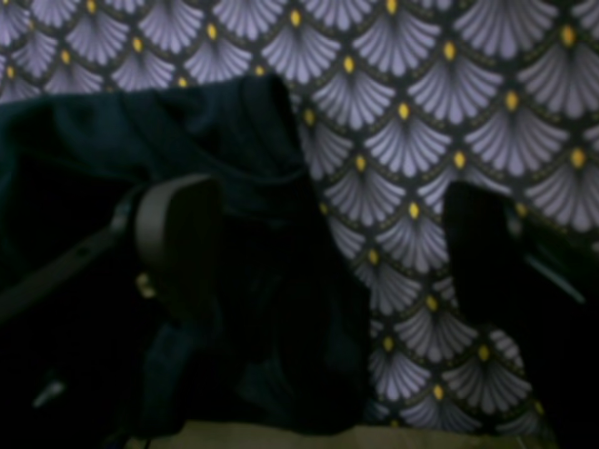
does pixel [189, 171] sit closer to the lens than pixel [262, 83] does
No.

Does the gap between the lens and pixel [487, 400] exceed 10 centimeters?
Yes.

How far apart are pixel [516, 187] and pixel [487, 400] in real space, point to point, in centimeters?
Approximately 8.9 centimeters.

How far is pixel [552, 63] from me, looking through this camera, in centimeters?
Approximately 11.4 centimeters.

What is the true 3D distance from pixel [262, 83] to pixel [221, 22], in centimeters?
Approximately 4.8 centimeters.

How far away from the viewer does pixel [65, 140] sit, in centimeters?
Approximately 15.8 centimeters.

Range to pixel [516, 187], in centimeters?
Approximately 12.4 centimeters.

